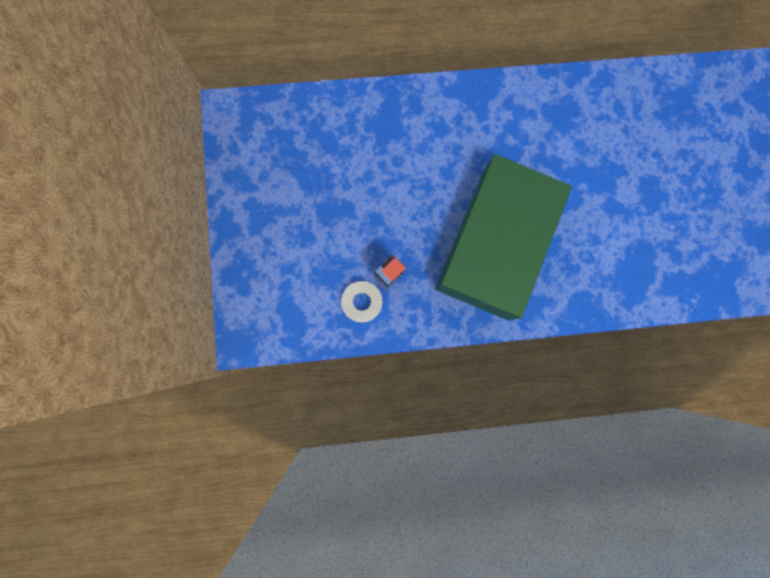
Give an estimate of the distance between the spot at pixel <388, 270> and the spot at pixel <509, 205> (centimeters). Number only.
22.9
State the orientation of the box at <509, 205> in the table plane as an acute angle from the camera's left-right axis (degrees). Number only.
67
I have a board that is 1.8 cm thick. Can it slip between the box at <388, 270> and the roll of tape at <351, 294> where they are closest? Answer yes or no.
no
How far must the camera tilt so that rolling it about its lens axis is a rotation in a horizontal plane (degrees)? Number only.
7
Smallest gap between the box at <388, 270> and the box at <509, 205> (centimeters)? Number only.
6.3
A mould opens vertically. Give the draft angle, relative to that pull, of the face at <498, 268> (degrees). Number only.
90
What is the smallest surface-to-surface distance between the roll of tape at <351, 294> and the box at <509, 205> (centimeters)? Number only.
9.6
